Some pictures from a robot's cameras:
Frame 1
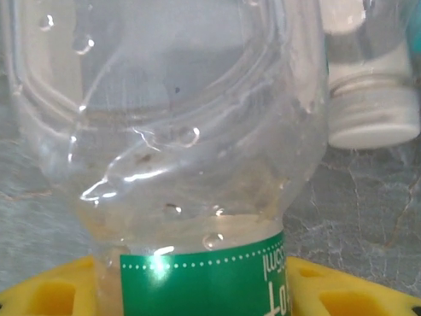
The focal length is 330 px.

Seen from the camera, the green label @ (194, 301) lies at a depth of 56 millimeters.
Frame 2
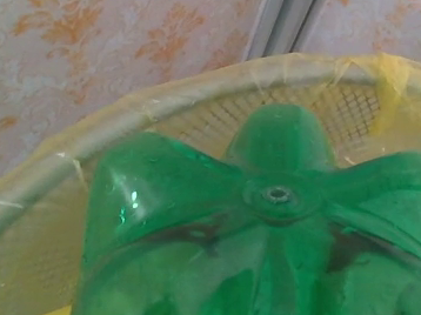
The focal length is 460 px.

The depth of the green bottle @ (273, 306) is 55 millimeters.
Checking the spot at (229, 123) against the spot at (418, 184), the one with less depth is the spot at (418, 184).
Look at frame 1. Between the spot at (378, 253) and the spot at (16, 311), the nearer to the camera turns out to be the spot at (16, 311).
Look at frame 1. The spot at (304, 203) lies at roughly 179 millimeters from the camera.
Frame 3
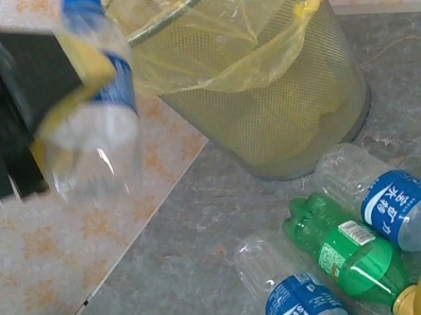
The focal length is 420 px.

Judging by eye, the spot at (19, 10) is 564 millimeters from the camera.
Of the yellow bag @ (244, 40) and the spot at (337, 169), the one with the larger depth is the spot at (337, 169).
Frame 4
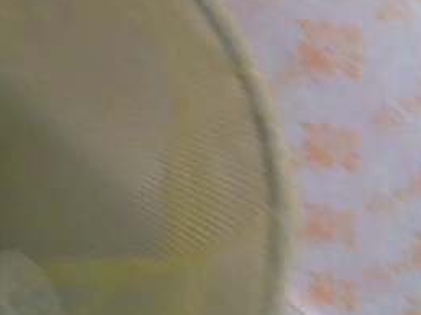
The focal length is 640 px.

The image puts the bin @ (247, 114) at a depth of 286 millimeters.
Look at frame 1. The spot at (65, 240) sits 194 millimeters from the camera.
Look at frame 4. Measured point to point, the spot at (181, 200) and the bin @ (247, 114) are 51 millimeters apart.
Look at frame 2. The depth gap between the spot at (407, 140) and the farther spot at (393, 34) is 181 millimeters.
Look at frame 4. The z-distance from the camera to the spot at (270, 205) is 266 millimeters.
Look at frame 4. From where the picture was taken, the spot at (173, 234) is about 294 millimeters away.
